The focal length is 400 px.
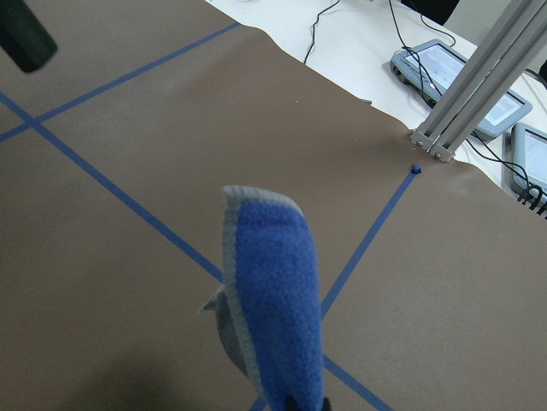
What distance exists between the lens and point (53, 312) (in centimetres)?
35.5

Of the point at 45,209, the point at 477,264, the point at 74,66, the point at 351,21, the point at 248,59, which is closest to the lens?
the point at 45,209

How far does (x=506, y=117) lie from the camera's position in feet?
2.872

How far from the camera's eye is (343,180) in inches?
21.30

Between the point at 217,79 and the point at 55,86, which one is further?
the point at 217,79

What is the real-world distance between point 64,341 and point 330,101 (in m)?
0.494

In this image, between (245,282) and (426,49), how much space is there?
99.7 centimetres

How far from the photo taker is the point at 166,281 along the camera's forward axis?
397 mm

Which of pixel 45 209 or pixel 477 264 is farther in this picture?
pixel 477 264

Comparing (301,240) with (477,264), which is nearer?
(301,240)

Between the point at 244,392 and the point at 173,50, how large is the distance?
0.506 metres

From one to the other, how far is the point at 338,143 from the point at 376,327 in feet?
0.899

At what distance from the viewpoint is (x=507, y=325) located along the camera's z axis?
0.464m

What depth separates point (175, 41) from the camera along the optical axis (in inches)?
25.08

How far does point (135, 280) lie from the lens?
390 millimetres

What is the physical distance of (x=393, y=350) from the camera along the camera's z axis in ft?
1.350

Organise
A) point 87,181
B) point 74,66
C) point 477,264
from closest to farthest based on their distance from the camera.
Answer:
point 87,181
point 477,264
point 74,66

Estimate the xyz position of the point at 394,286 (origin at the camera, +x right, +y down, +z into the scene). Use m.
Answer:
(0.139, 0.095, 0.459)

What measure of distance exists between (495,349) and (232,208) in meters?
0.402

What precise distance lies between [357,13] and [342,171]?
2.371 feet

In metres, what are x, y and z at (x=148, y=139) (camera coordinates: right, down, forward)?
(-0.160, -0.081, 0.501)

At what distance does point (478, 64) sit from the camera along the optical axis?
0.501 m

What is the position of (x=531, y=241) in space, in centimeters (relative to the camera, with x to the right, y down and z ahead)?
(36.4, 5.2, 55.9)
